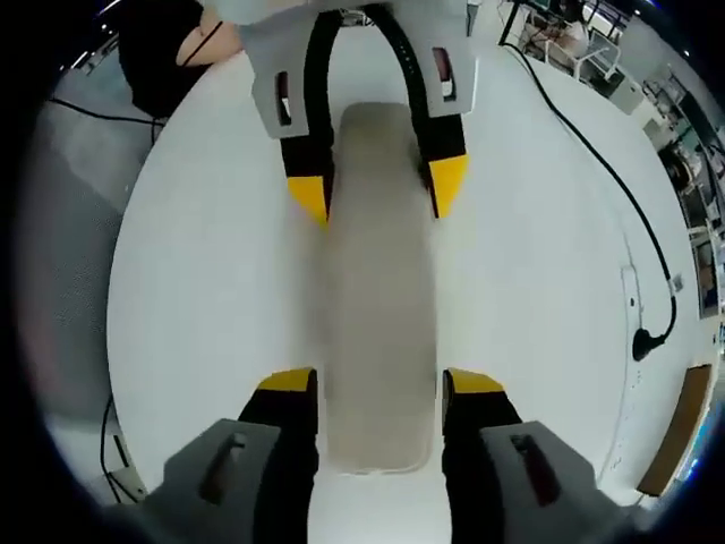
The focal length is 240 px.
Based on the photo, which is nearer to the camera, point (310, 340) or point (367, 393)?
point (367, 393)

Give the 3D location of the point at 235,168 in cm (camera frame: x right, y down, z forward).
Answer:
(-12.1, -8.4, 17.0)

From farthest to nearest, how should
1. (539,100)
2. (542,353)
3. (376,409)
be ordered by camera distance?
1. (539,100)
2. (542,353)
3. (376,409)

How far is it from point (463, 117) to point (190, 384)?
331mm

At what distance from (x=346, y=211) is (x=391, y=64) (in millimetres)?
238

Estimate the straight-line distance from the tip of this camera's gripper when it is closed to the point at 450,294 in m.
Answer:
0.055

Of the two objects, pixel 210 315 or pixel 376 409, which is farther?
pixel 210 315

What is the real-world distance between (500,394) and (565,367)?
12.0 cm

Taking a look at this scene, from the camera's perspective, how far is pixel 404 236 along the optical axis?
118 millimetres

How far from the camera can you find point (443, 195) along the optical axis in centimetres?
12.5

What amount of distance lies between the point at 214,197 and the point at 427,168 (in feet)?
0.553

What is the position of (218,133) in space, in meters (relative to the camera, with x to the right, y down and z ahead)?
(-0.165, -0.139, 0.184)

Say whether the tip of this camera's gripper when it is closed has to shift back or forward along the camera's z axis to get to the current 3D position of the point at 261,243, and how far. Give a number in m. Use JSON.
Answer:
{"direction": "forward", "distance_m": 0.024}

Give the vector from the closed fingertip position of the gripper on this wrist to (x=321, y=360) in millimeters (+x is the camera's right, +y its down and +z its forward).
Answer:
(-43, 2, 5)

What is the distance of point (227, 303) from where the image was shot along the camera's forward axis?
14.0 cm

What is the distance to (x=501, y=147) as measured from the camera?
18.0 centimetres

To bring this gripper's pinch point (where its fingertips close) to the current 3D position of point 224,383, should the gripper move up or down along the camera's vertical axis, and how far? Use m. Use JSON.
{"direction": "down", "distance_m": 0.026}

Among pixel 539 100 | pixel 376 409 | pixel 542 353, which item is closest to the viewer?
pixel 376 409

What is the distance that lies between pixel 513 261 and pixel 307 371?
0.491ft

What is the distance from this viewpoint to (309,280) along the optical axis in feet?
0.478

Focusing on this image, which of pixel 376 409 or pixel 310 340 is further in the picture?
pixel 310 340

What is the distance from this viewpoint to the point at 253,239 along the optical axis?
0.152 m

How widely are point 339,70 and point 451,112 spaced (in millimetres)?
215

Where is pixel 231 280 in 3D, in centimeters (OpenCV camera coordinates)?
(-9.9, 1.1, 14.4)

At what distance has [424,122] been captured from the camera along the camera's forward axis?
0.093 meters

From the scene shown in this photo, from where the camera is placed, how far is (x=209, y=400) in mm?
121

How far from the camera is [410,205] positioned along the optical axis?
123 millimetres
